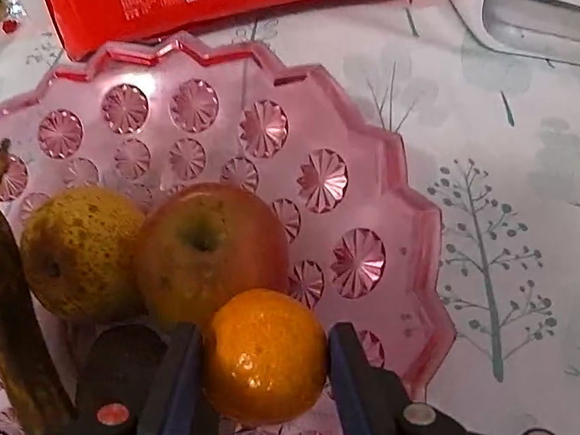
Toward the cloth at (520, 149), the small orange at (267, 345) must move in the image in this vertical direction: up.
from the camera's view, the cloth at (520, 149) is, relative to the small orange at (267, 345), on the right.
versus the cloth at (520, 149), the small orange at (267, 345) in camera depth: closer
